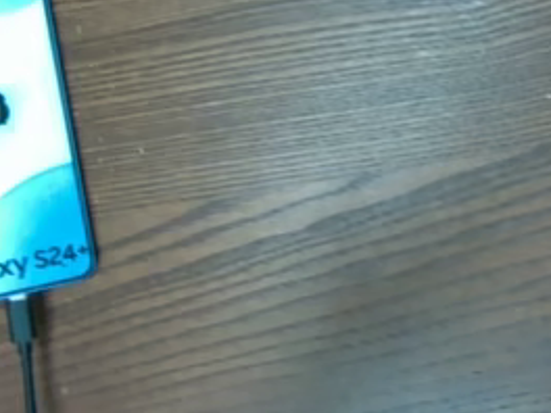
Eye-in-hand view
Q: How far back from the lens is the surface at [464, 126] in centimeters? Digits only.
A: 31.0
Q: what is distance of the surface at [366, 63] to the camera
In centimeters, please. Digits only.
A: 31.6
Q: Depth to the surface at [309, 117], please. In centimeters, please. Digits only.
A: 32.2
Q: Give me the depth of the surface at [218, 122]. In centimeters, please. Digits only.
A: 33.1
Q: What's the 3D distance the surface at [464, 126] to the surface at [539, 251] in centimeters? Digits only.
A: 6.7
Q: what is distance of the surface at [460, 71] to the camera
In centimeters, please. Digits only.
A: 30.8
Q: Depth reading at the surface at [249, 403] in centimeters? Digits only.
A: 33.7
